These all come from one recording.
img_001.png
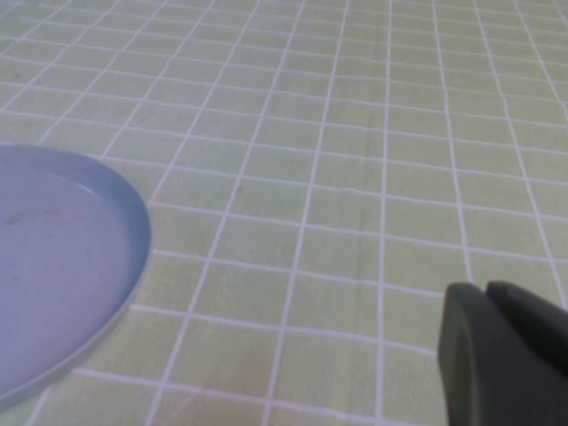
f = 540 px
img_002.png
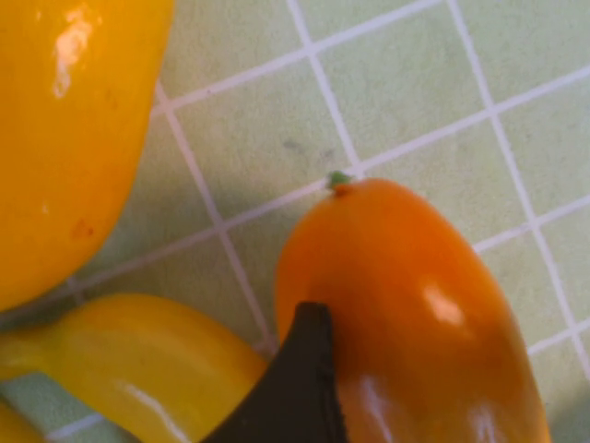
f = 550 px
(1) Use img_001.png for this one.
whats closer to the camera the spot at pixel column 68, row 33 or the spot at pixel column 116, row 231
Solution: The spot at pixel column 116, row 231
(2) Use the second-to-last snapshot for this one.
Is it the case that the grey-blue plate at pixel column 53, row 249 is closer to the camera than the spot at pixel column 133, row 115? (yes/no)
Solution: Yes
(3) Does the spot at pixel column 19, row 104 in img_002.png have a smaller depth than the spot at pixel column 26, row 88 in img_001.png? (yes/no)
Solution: Yes
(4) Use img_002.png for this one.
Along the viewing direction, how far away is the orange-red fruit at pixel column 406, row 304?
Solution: 10.7 cm
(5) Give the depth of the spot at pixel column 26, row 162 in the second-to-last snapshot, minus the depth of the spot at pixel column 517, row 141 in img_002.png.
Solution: 15.8 cm
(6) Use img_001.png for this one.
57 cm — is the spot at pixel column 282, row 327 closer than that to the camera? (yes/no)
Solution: Yes
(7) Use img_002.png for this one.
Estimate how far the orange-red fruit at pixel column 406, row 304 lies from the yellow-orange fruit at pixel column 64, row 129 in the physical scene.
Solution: 8.2 cm
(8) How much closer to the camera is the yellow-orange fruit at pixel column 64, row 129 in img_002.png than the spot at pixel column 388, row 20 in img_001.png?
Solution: 44.5 cm
